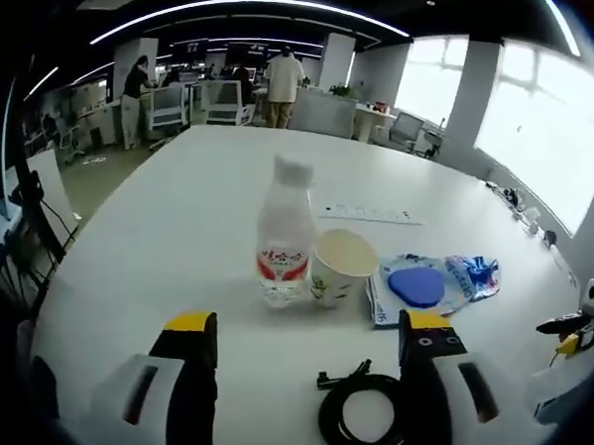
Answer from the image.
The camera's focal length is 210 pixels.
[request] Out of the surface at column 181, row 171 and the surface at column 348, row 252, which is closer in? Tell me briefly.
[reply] The surface at column 348, row 252, I think.
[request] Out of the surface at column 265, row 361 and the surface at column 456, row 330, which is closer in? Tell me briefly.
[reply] The surface at column 265, row 361, I think.
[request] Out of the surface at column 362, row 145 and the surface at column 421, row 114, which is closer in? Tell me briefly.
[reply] The surface at column 362, row 145, I think.
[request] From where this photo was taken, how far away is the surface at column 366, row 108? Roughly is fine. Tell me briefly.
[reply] Roughly 291 centimetres.
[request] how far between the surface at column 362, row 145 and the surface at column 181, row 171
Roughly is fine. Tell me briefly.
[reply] Best guess: 74 centimetres.
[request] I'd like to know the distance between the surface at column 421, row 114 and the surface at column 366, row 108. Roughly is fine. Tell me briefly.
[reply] Best guess: 102 centimetres.
